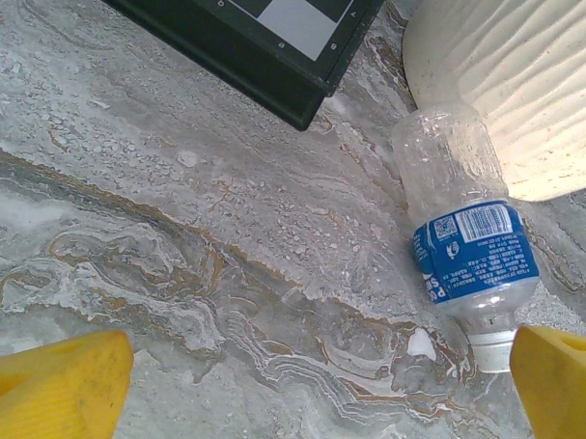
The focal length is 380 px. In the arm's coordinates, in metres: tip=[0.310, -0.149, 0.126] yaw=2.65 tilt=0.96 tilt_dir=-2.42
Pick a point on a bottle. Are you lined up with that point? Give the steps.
Bottle: at (470, 250)
Going straight down, the gripper lands at: (218, 364)
Error right in the image ≈ 0.119 m
Error up in the image ≈ 0.059 m
Image right, in the arm's axes = (cos(yaw), sin(yaw)) = (cos(2.65), sin(2.65)) = (-0.882, 0.472)
Image up, in the arm's axes = (-sin(yaw), cos(yaw)) = (-0.472, -0.882)
Move = error right * image right + error up * image up = 0.119 * (-0.882, 0.472) + 0.059 * (-0.472, -0.882) = (-0.133, 0.004) m
Target = tip + move = (0.310, -0.149) + (-0.133, 0.004) = (0.177, -0.145) m
Distance to move = sqrt((-0.133)^2 + 0.004^2) = 0.133 m
Lined up (within 0.02 m)? 0.133 >= 0.02, so no
